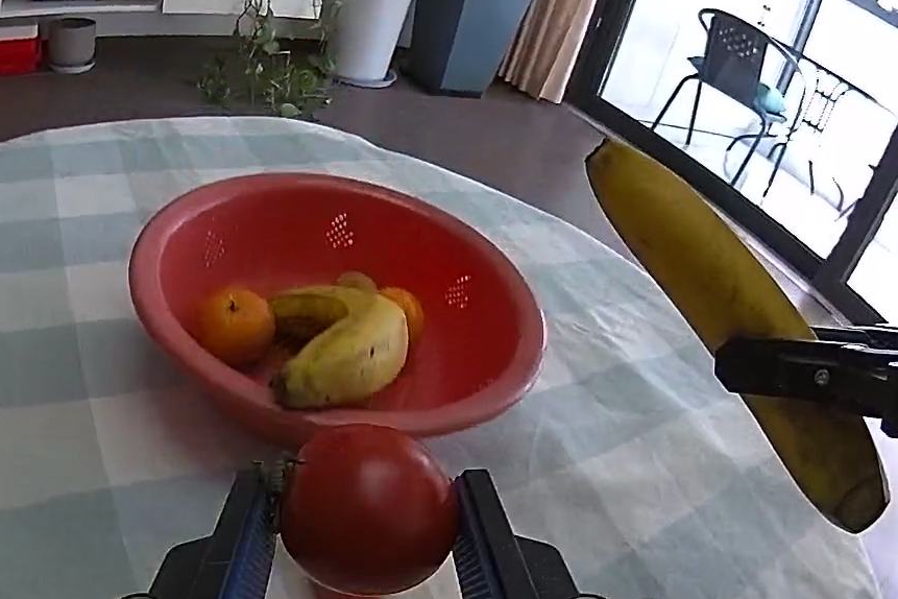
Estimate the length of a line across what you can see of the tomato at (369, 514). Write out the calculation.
Real size: about 3.0 cm
Edges: (354, 594), (387, 428)
Apparent size = sqrt((387 - 354)^2 + (594 - 428)^2) = 169 px
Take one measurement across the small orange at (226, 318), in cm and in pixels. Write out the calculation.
Real size: about 3.9 cm
Edges: (202, 302), (269, 347)
Apparent size = sqrt((269 - 202)^2 + (347 - 302)^2) = 81 px
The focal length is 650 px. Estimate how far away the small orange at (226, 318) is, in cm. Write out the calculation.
Depth = focal length * real size / apparent size = 650 * 3.9 / 81 = 31.3 cm
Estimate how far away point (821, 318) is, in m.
1.679
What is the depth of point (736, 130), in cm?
242.2
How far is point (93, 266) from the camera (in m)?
0.352
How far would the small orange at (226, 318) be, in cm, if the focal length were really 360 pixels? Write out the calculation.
Depth = focal length * real size / apparent size = 360 * 3.9 / 81 = 17.3 cm
